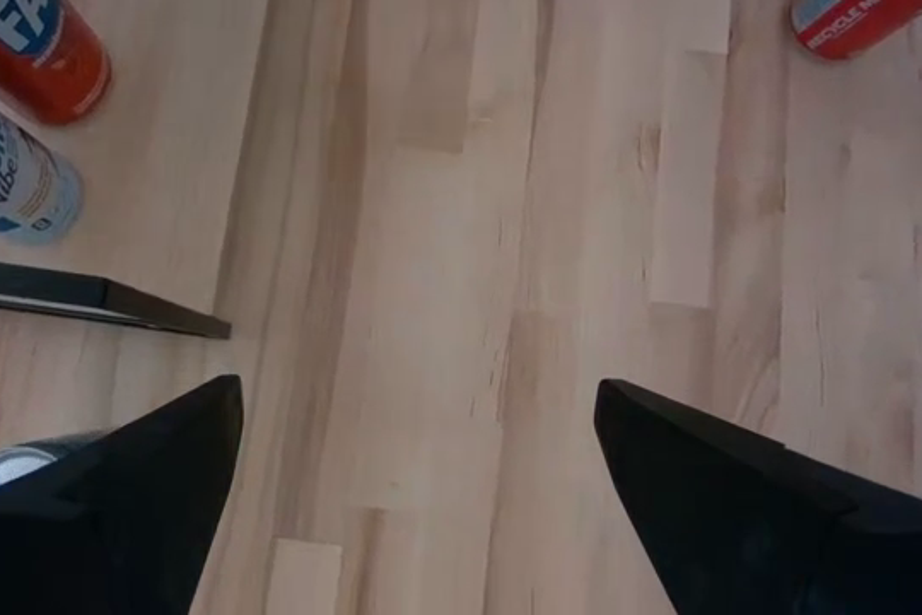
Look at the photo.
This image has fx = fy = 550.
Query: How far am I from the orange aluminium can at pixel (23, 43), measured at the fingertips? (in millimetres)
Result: 281 mm
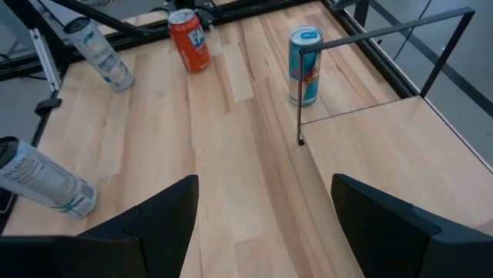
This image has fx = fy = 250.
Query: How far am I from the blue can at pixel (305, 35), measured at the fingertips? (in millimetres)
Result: 337 mm
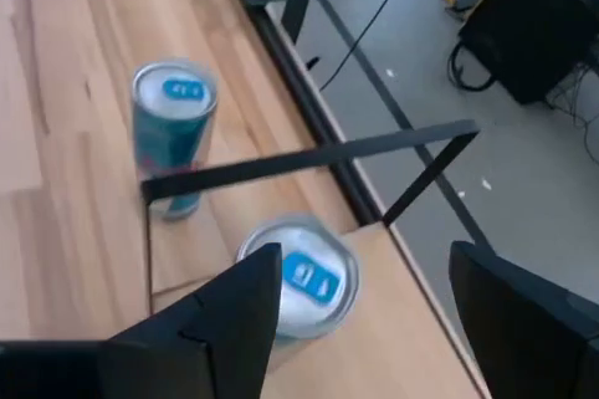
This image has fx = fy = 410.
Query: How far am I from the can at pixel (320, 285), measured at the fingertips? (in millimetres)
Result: 66 mm
